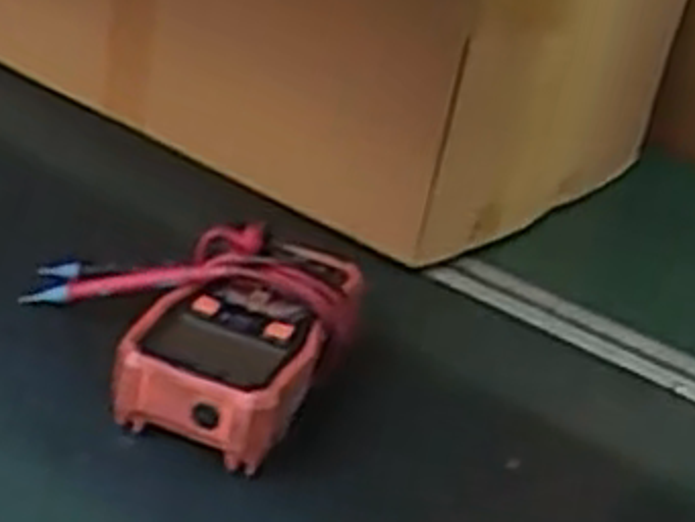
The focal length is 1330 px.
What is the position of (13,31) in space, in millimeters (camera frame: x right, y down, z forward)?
(-279, -192, 1081)

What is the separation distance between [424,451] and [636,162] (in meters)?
0.474

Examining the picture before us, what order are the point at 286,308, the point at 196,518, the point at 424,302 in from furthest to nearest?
the point at 424,302, the point at 286,308, the point at 196,518

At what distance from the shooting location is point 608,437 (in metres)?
0.775

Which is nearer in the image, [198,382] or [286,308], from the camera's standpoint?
[198,382]

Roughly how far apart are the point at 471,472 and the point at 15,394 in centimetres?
24.5

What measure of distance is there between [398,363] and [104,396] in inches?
7.05

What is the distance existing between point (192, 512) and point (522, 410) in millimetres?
222

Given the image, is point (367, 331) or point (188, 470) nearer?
point (188, 470)

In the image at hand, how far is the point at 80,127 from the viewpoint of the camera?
101.0cm

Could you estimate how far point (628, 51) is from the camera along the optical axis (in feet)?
3.227

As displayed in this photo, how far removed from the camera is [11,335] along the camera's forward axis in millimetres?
761

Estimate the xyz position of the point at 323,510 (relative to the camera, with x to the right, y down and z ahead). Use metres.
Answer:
(-0.013, 0.124, 0.673)

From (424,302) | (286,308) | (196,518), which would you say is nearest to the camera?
(196,518)

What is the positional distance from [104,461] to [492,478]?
8.04 inches

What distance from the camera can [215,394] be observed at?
0.648 metres

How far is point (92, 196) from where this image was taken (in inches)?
37.13

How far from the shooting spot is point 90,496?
635 millimetres

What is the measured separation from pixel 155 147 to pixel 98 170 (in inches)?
2.12

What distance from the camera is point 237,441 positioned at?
25.90 inches

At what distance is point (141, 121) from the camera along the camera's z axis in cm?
107.3

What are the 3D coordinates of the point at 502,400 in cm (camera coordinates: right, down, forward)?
(8.7, 8.0, 78.2)

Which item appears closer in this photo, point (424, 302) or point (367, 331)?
point (367, 331)
